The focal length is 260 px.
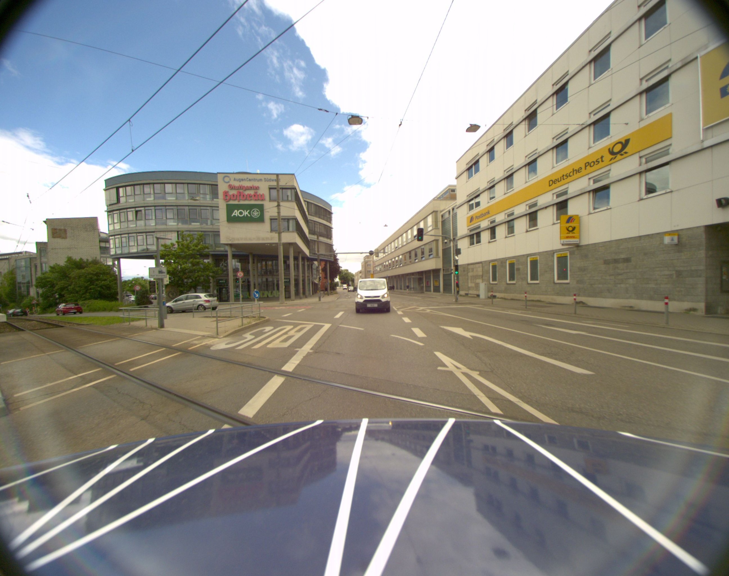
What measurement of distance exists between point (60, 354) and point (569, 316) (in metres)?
18.9

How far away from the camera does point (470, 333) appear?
27.2 feet

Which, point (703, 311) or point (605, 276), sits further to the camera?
point (605, 276)

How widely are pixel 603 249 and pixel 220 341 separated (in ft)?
59.9

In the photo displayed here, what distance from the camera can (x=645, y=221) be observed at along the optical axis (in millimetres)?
11487

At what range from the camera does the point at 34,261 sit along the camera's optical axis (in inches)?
2389

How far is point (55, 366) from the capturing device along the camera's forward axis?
631cm

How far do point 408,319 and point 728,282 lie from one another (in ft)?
40.3

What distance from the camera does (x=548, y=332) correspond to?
326 inches

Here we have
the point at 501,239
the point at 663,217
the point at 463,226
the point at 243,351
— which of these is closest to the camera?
the point at 243,351

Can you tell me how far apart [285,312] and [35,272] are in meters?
84.5

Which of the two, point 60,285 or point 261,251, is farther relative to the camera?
point 60,285

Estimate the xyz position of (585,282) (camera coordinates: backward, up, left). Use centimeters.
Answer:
(-1429, 45, -1227)

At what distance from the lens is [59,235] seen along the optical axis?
48131 mm

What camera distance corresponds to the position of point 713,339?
23.0 feet

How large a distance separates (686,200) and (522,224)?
354 inches

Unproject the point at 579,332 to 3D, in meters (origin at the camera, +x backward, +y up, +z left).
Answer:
(-8.33, -1.34, -6.95)

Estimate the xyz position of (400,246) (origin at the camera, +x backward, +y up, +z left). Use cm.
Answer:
(-5505, 958, -733)

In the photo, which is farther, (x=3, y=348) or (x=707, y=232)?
(x=707, y=232)

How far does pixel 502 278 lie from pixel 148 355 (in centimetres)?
2289

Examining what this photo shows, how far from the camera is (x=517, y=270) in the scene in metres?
19.7

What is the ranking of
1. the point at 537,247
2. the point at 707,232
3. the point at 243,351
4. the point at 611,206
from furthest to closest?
the point at 537,247
the point at 611,206
the point at 707,232
the point at 243,351

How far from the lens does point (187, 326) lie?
12.5 metres
